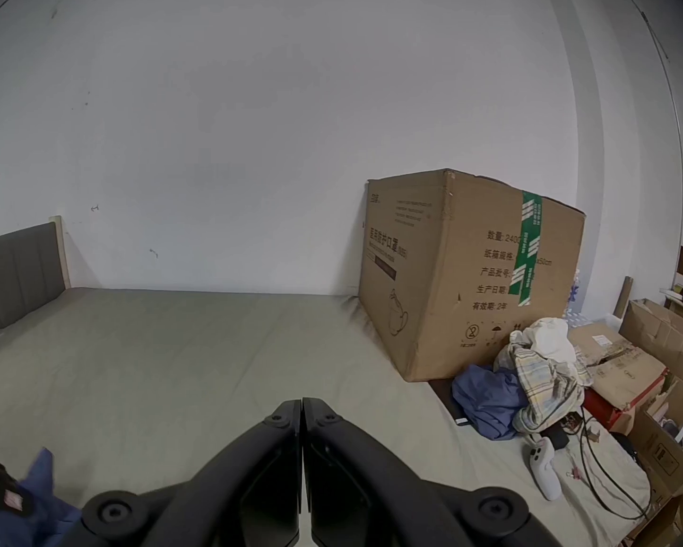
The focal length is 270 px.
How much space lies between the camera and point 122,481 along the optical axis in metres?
0.232

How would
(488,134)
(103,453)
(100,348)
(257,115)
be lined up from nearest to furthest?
(103,453) → (100,348) → (257,115) → (488,134)

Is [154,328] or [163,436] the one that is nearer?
[163,436]

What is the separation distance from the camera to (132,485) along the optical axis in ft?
0.772

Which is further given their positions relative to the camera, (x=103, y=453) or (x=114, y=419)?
(x=114, y=419)

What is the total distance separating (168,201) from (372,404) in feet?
3.534

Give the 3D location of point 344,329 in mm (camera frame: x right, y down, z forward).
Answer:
(13, 182, 870)

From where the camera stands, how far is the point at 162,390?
463 millimetres

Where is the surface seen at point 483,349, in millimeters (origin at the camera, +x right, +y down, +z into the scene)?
(377, 194, 631)

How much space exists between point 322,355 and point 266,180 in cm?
71.4

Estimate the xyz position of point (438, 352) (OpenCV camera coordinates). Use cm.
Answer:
(23.9, 18.7, 61.2)

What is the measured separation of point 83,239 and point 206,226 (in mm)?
702

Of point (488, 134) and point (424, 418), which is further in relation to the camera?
point (488, 134)

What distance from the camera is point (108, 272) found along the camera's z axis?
0.964 metres

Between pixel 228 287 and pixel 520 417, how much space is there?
44.36 inches

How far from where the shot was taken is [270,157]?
0.985m

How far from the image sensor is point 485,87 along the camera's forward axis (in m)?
1.017

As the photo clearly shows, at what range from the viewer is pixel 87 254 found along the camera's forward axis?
0.915 m

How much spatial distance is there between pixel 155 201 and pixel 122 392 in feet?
2.758

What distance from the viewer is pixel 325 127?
987 millimetres

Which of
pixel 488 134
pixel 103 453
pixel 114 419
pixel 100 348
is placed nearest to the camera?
pixel 103 453

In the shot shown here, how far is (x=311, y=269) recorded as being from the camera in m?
1.148

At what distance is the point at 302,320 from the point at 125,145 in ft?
3.589
